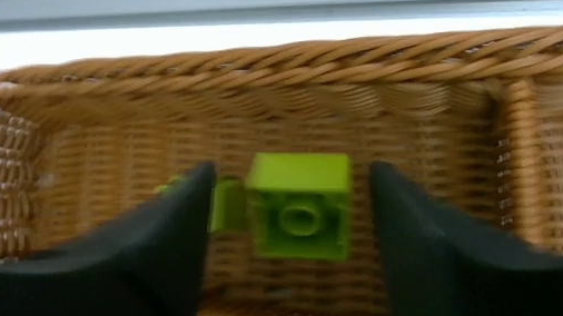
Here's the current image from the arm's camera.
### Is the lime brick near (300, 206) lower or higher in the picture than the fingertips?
lower

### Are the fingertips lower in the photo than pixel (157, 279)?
no

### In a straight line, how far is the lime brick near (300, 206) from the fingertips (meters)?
0.013 meters

